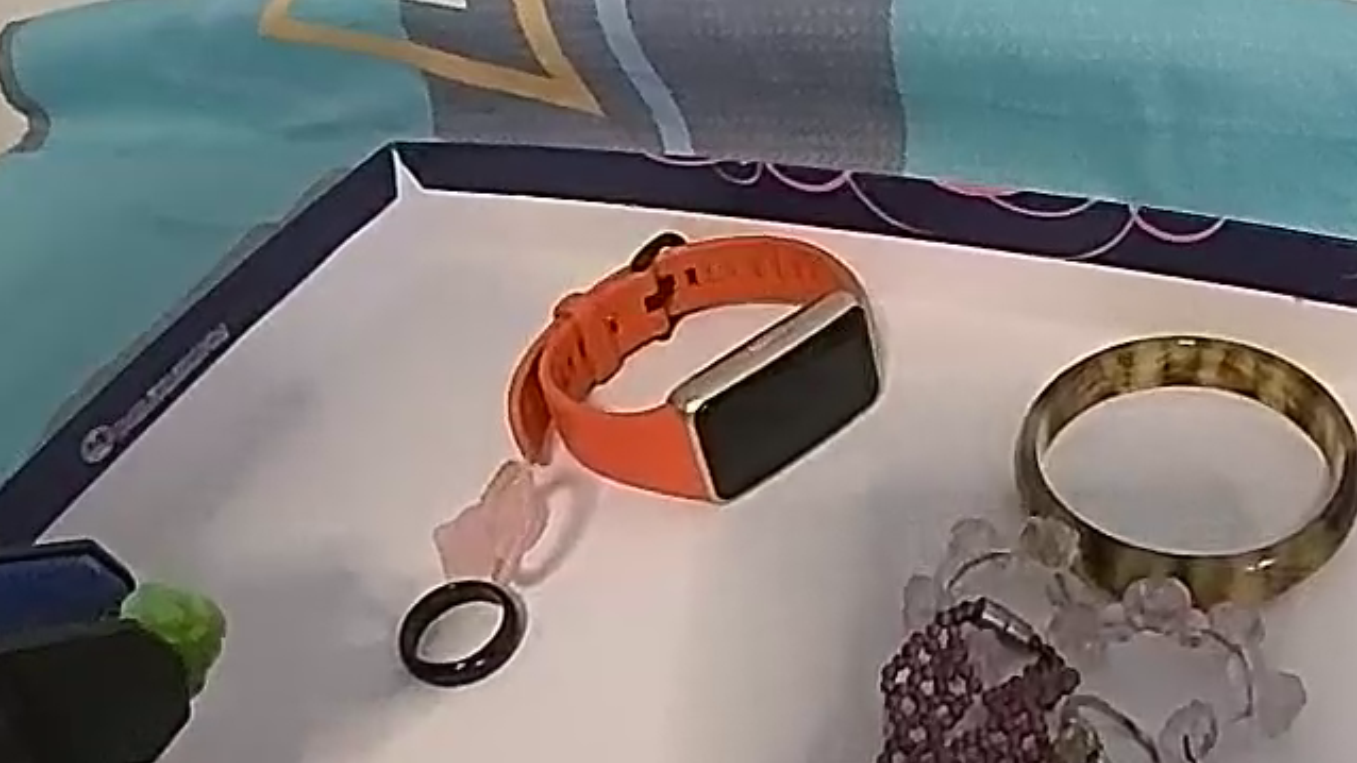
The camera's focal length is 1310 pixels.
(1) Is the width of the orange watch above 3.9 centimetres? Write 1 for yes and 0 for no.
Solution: 1
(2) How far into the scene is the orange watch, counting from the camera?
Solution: The depth is 23.5 centimetres.
